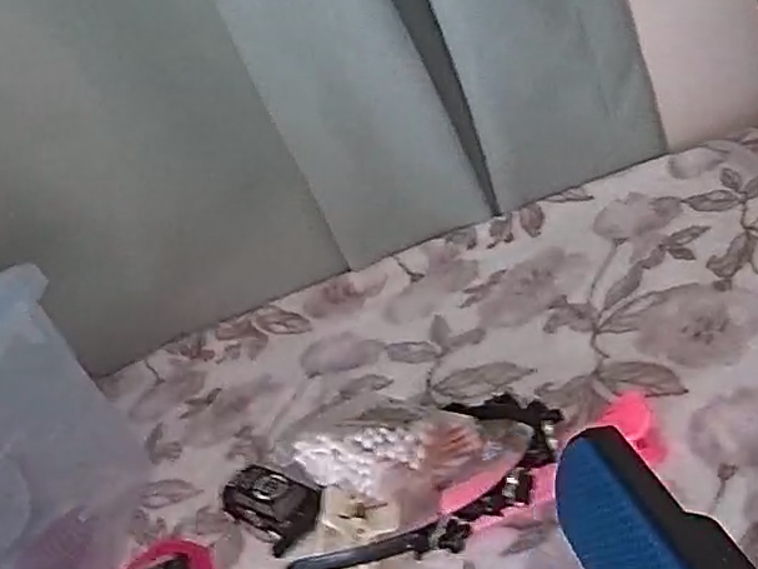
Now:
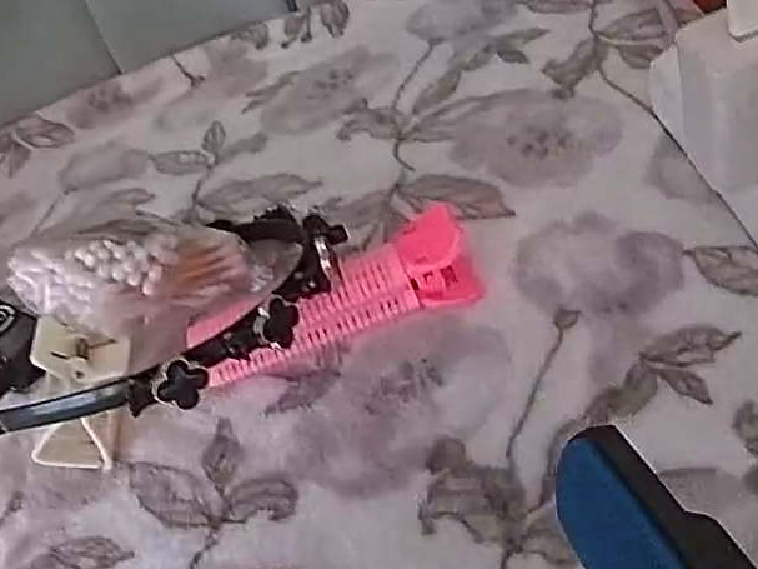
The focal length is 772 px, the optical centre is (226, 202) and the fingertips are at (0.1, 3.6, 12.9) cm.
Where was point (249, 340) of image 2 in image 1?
[499, 502]
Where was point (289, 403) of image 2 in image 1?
[520, 546]
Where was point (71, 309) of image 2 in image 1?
[353, 481]
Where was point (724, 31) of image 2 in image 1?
out of view
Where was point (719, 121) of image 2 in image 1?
out of view
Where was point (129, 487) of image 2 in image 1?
out of view
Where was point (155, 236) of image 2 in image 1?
[417, 423]
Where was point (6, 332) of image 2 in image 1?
[281, 497]
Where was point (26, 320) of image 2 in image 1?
[301, 489]
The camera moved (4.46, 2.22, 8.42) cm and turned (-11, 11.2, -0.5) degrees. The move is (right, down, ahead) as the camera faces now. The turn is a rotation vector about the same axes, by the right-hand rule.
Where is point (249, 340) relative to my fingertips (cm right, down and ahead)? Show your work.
Same point in image 1: (499, 502)
Lens distortion: too large to triangulate
Estimated depth ~ 23.1 cm
Right of the camera = (x - centre x) * depth / focal length = (249 - 226) * 23.1 / 772 = 0.7 cm
Down from the camera = (y - centre y) * depth / focal length = (340 - 202) * 23.1 / 772 = 4.1 cm
From the fingertips = (right, down, depth) - fingertips = (0.7, 4.1, 23.1) - (0.1, 3.6, 12.9) = (0.6, 0.5, 10.2) cm
Would the fingertips close on that exact spot? no
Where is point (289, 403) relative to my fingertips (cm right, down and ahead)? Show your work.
Same point in image 1: (520, 546)
Lens distortion: too large to triangulate
Estimated depth ~ 26.4 cm
Right of the camera = (x - centre x) * depth / focal length = (289 - 226) * 26.4 / 772 = 2.2 cm
Down from the camera = (y - centre y) * depth / focal length = (403 - 202) * 26.4 / 772 = 6.9 cm
From the fingertips = (right, down, depth) - fingertips = (2.2, 6.9, 26.4) - (0.1, 3.6, 12.9) = (2.1, 3.3, 13.5) cm
Would the fingertips close on that exact spot? no
